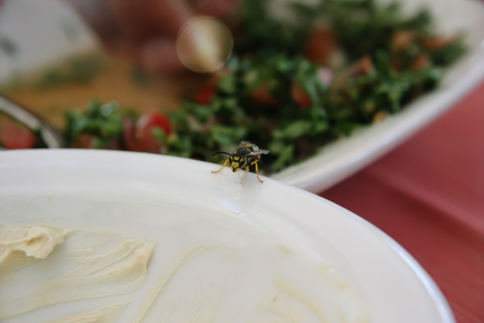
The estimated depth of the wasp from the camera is 8.0 cm.
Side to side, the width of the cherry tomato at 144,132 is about 2.0 cm.
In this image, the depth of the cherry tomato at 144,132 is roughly 14.9 cm.
